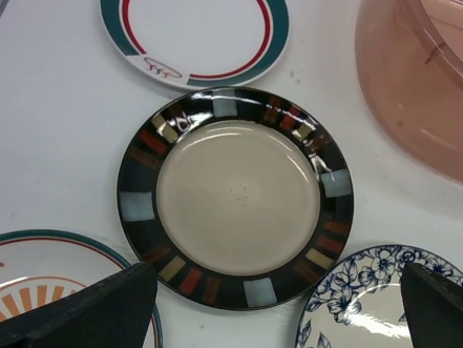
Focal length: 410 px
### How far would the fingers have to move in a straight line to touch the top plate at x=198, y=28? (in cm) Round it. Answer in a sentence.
From the end effector fingertips to the top plate at x=198, y=28 it is 39 cm.

